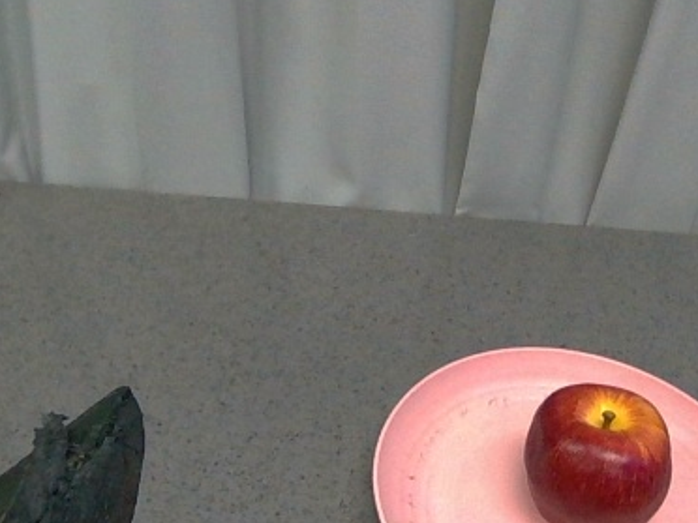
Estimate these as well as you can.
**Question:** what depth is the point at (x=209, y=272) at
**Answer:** 64.2 cm from the camera.

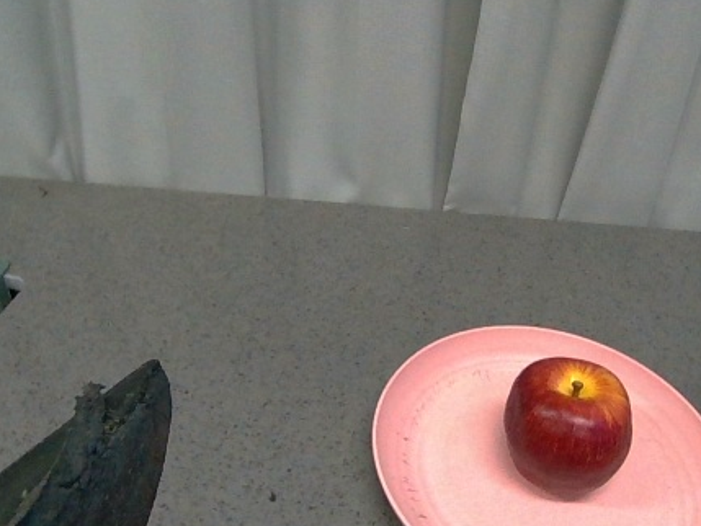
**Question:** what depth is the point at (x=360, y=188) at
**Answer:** 74.2 cm from the camera.

